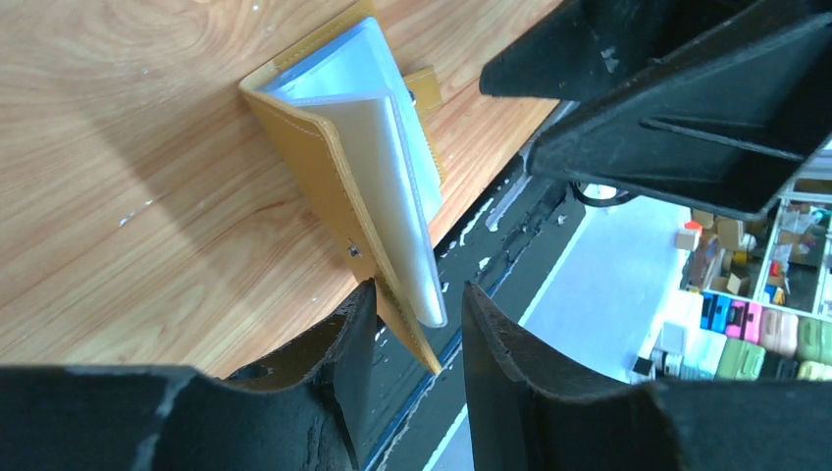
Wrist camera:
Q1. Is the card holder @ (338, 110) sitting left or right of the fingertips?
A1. left

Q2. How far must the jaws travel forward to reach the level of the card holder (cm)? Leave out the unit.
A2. 3.1

